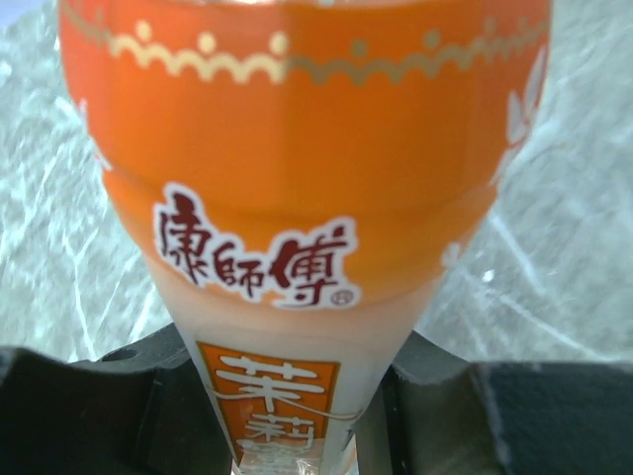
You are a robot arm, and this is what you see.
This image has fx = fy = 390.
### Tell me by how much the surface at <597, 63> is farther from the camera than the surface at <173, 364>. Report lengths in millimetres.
235 mm

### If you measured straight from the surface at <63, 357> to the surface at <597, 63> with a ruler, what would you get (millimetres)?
453 mm

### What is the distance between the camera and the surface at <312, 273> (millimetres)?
49 mm

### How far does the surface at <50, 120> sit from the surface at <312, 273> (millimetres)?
421 mm

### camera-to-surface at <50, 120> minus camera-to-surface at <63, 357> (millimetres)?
105 mm

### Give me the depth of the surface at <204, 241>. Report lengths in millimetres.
47 mm

